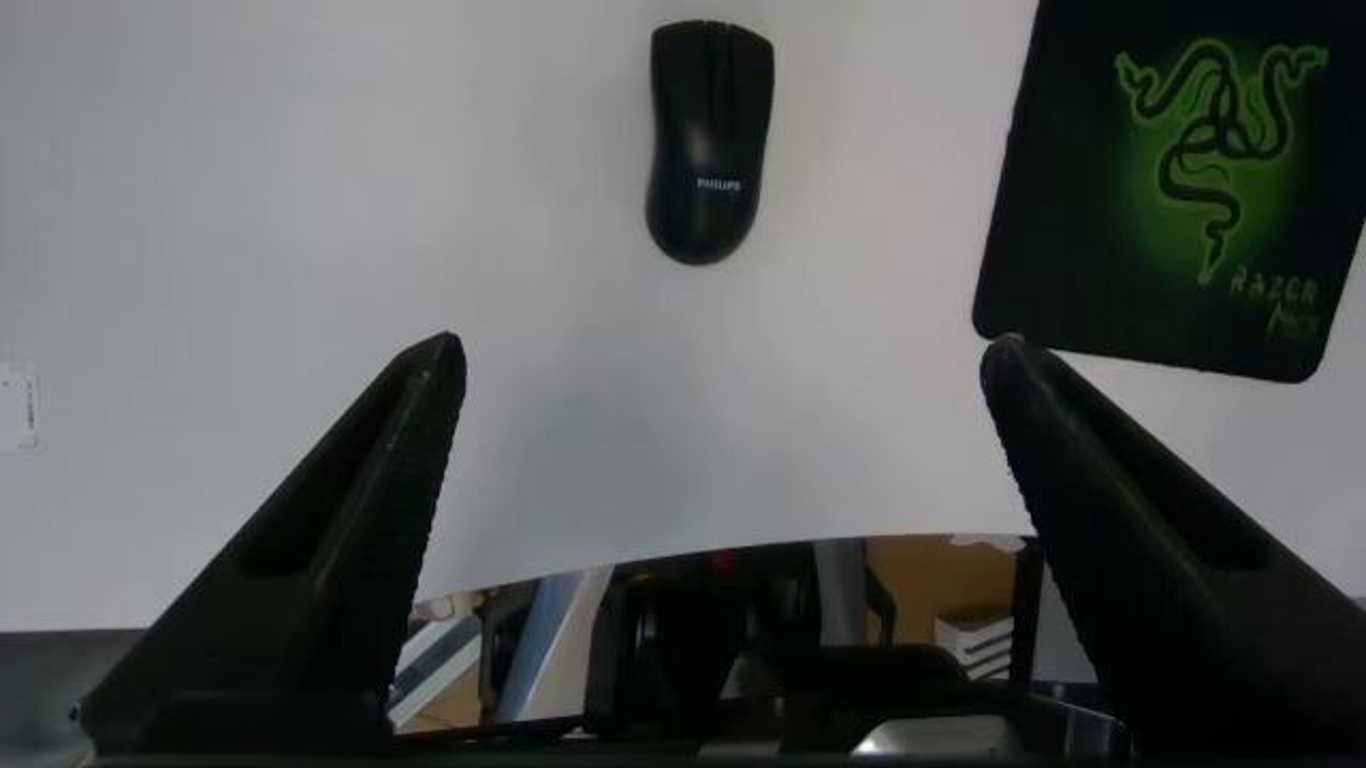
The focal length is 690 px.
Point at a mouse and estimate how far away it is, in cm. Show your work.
Pixel: (709, 56)
Endpoints: (655, 141), (764, 144)
Apparent size = sqrt((764 - 655)^2 + (144 - 141)^2) = 109 px
Physical size: about 5.0 cm
Depth = focal length * physical size / apparent size = 690 * 5.0 / 109 = 31.7 cm
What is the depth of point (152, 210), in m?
0.294
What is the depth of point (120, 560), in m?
0.314
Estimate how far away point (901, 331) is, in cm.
38.6
